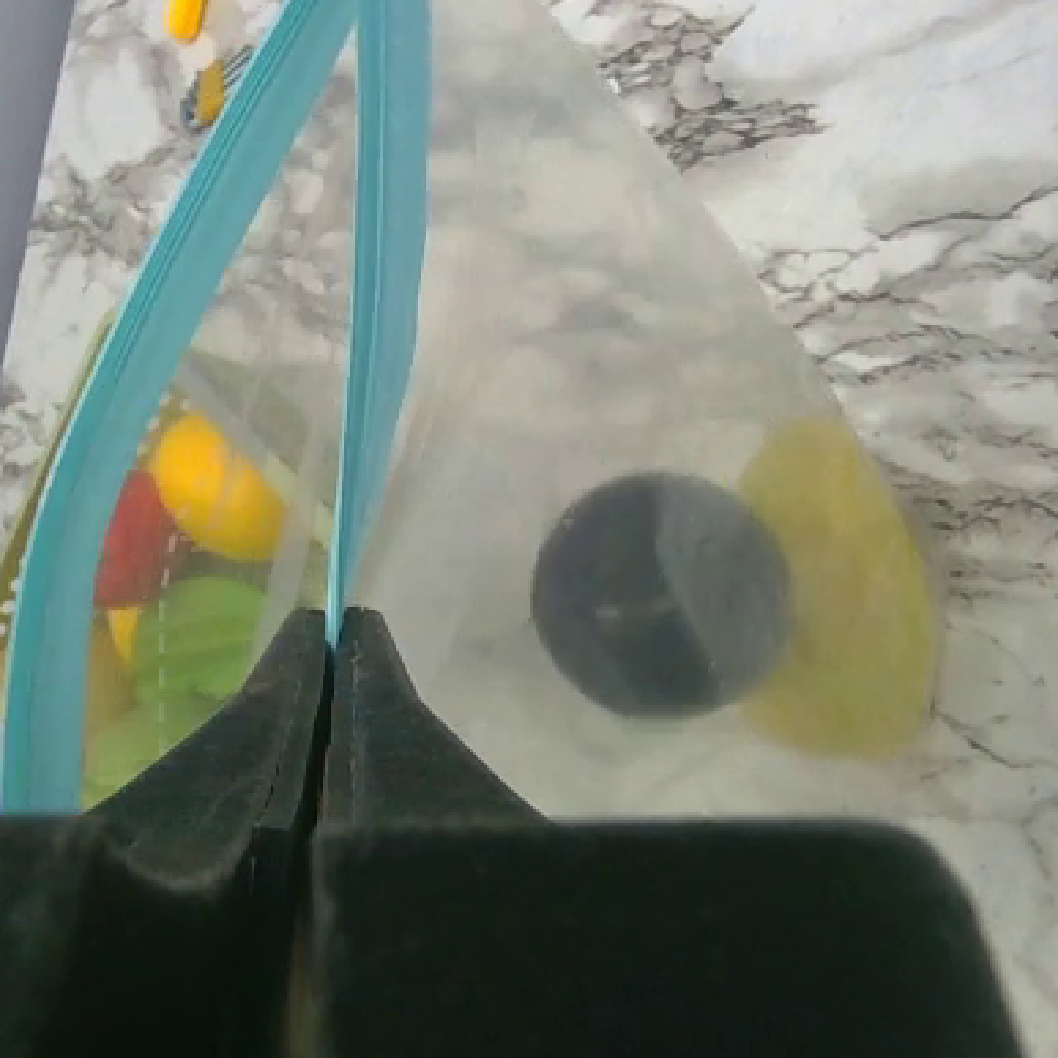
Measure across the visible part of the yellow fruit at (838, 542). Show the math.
Physical span ~ 10.4 cm
Endpoints: (837, 422), (841, 752)
Span in pixels = sqrt((841 - 837)**2 + (752 - 422)**2) = 330 px
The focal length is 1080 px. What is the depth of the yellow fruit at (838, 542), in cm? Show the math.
Depth = focal length * physical span / span in pixels = 1080 * 10.4 / 330 = 34.0 cm
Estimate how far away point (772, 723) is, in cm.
33.7
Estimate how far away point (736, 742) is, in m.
0.343
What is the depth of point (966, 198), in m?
0.325
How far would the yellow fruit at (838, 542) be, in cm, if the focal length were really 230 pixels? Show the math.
Depth = focal length * physical span / span in pixels = 230 * 10.4 / 330 = 7.2 cm
